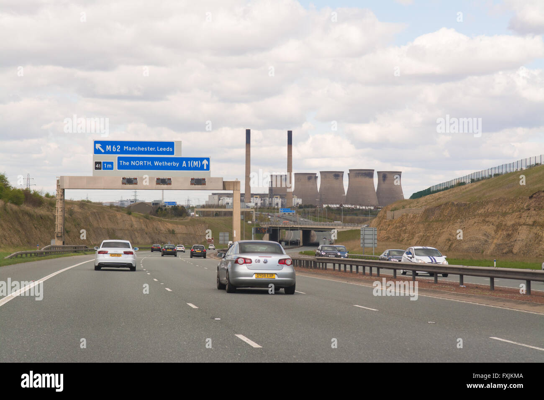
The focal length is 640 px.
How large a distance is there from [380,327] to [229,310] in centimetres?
398

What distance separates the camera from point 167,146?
55.8 meters

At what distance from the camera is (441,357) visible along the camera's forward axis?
865 centimetres

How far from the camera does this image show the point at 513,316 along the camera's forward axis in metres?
14.4

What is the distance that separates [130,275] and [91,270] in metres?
4.28

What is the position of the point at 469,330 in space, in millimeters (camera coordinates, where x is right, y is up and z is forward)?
(3610, -2380, 11727)

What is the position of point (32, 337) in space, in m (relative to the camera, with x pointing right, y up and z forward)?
(-3.71, -2.14, 9.95)

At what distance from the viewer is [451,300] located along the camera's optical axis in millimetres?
18422

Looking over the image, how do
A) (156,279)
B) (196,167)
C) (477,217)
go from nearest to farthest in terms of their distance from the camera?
(156,279)
(196,167)
(477,217)

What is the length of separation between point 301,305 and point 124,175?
4341 cm

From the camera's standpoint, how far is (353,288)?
23234 millimetres

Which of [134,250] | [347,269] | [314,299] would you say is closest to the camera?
[314,299]

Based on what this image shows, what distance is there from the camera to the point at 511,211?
64750 millimetres

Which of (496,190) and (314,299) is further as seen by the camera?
(496,190)

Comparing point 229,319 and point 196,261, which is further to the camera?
point 196,261

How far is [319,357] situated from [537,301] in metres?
12.0

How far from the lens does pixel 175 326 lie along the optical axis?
38.0ft

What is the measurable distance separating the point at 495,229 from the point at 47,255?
43086mm

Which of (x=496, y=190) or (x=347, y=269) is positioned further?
(x=496, y=190)

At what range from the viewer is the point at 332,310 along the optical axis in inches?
590

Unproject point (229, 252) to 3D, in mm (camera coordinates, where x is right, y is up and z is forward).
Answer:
(-1353, -1644, 20266)

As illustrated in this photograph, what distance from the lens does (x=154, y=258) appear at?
56969 millimetres

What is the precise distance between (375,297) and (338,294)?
153 cm
